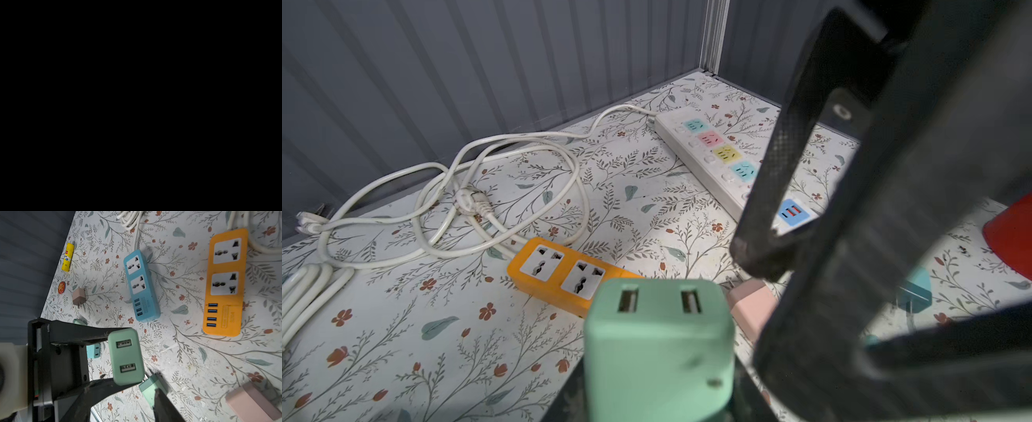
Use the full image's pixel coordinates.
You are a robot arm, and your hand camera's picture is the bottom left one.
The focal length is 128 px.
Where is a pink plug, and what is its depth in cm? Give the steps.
Location: (253, 406)
Opposite edges: (239, 418), (265, 396)
Size in the image = sqrt((265 - 239)^2 + (418 - 396)^2) = 34 px
Physical size: about 4.5 cm
Depth = focal length * physical size / size in the image = 128 * 4.5 / 34 = 16.9 cm
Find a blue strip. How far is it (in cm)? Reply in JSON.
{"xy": [141, 286], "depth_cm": 29.1}
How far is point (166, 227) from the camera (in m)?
0.30
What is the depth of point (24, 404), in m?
0.11
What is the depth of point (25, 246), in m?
0.50
